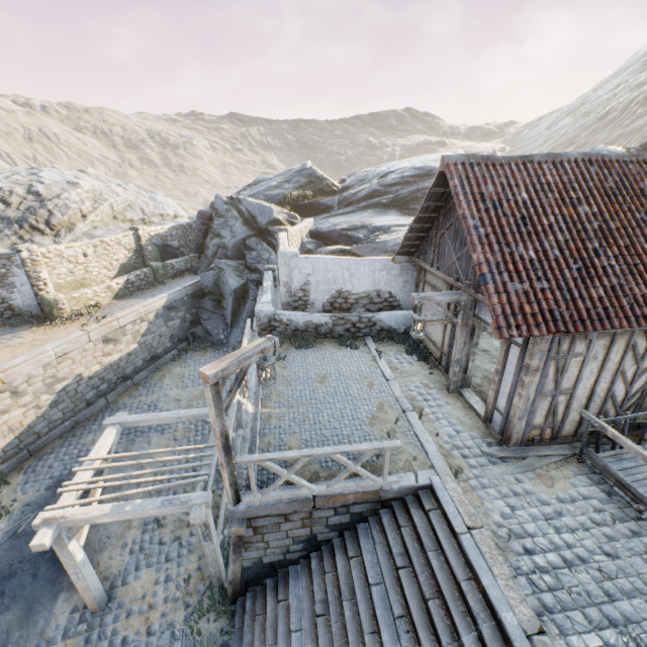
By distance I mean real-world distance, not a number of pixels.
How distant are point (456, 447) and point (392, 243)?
983 centimetres

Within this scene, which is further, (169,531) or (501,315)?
(169,531)

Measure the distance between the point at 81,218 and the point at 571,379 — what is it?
26.6 meters

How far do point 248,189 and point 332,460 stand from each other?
27308 mm

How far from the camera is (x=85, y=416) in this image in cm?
1338

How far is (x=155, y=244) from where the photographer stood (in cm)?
2016

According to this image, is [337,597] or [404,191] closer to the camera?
[337,597]

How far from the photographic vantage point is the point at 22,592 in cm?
777

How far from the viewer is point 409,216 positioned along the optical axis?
2144 centimetres

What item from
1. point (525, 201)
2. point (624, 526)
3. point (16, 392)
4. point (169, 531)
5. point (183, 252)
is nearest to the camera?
point (624, 526)

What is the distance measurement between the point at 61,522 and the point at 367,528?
5.98 m

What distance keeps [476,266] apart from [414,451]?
13.8ft

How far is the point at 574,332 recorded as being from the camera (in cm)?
600

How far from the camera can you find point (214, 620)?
7168 millimetres

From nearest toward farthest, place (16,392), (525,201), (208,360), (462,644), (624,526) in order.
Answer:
1. (462,644)
2. (624,526)
3. (525,201)
4. (16,392)
5. (208,360)

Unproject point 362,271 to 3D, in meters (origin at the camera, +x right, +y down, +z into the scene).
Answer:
(1.43, -1.91, 11.87)

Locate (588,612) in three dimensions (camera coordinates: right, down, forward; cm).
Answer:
(375, 408, 457)

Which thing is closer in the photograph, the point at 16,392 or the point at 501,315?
the point at 501,315

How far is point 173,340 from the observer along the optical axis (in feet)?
58.9

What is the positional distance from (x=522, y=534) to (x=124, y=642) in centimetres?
839

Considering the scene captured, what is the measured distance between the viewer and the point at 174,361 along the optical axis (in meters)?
17.5

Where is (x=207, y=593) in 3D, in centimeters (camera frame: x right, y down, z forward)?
(-275, 642, 768)

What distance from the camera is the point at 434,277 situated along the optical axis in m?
10.2
